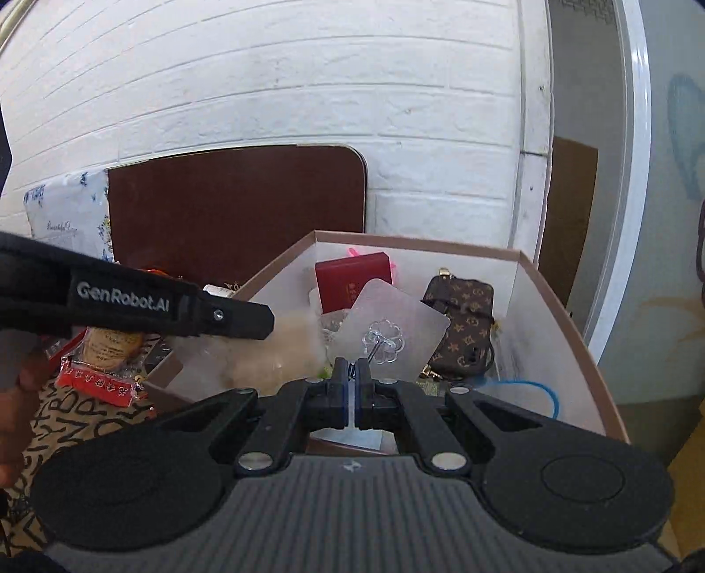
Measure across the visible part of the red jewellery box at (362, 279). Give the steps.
Physical size ~ 8.0 cm
Endpoints: (318, 288), (391, 274)
Size in the image = sqrt((391 - 318)**2 + (288 - 274)**2) = 74 px
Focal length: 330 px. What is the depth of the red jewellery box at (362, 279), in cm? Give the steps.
Depth = focal length * physical size / size in the image = 330 * 8.0 / 74 = 35.7 cm
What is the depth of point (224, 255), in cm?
47.2
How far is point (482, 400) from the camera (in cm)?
8.2
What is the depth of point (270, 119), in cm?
42.1
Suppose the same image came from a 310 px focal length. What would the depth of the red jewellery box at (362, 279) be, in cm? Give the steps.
Depth = focal length * physical size / size in the image = 310 * 8.0 / 74 = 33.5 cm
